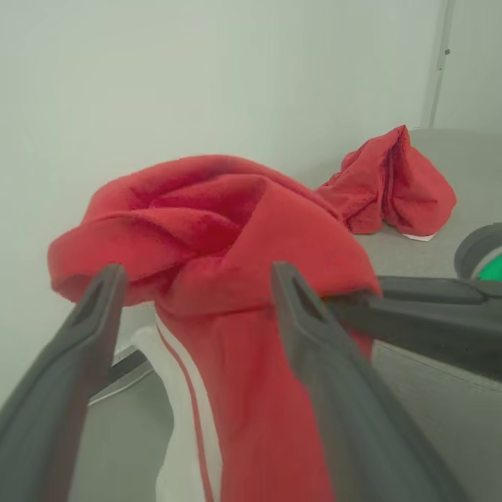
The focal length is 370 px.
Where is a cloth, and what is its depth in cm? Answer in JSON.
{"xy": [389, 188], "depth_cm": 49.9}
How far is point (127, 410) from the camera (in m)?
0.72
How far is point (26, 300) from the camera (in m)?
0.60
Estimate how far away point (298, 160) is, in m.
1.05
